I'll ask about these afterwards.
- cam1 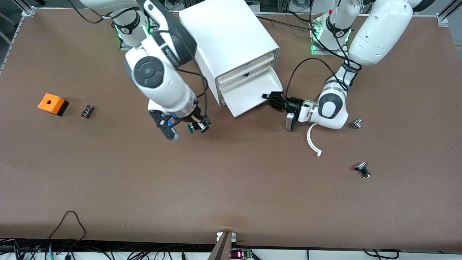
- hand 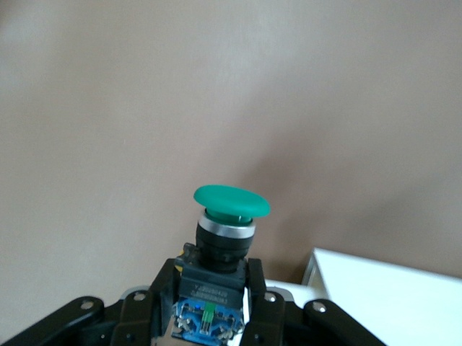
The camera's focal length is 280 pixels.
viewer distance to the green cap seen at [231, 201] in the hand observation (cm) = 13.6
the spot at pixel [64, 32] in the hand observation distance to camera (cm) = 37.8
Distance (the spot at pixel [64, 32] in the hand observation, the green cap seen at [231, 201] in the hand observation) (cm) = 39.2
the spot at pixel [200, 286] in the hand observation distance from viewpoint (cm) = 13.3
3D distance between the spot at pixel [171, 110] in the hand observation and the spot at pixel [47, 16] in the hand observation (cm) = 20.5
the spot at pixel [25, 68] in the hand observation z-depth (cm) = 39.6
